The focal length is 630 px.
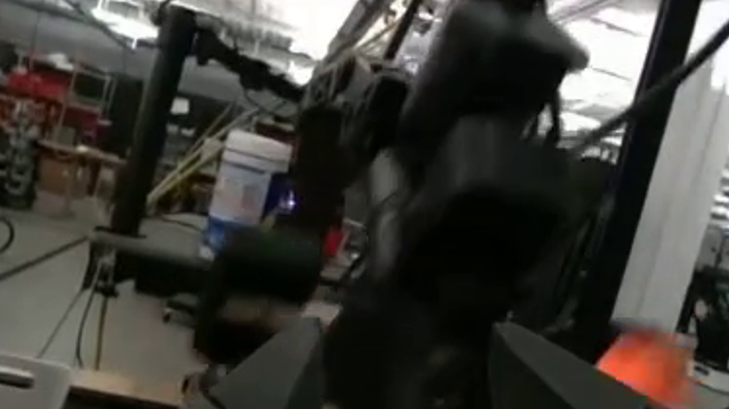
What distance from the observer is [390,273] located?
240 millimetres

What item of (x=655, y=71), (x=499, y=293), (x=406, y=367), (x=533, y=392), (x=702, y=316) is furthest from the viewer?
(x=702, y=316)

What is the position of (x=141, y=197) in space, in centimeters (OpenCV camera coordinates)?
(-38.7, -1.1, 109.0)

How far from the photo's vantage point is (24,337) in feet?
9.838

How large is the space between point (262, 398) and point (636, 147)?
0.734m

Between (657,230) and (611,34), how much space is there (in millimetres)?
1415

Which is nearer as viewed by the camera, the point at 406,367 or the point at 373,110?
the point at 406,367

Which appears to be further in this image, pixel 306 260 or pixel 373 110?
pixel 373 110

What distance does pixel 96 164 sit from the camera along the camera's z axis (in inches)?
199.91

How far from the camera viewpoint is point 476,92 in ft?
0.861

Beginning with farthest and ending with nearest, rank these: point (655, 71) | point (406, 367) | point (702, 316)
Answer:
point (702, 316) > point (655, 71) > point (406, 367)

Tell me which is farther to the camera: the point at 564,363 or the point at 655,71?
the point at 655,71

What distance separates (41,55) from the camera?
493.4cm

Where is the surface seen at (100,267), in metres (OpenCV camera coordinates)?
(-0.440, 0.106, 1.039)

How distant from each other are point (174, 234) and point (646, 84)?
0.810m

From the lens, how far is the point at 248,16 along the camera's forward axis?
5058mm

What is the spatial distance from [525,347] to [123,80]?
17.881 ft

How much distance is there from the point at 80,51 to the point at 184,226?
4.411 meters

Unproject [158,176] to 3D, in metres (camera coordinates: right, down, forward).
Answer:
(-0.364, -0.049, 1.115)

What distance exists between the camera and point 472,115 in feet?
0.881

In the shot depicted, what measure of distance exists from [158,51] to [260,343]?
960mm

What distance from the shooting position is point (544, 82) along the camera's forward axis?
26.0cm

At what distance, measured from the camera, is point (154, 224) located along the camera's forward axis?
46.34 inches
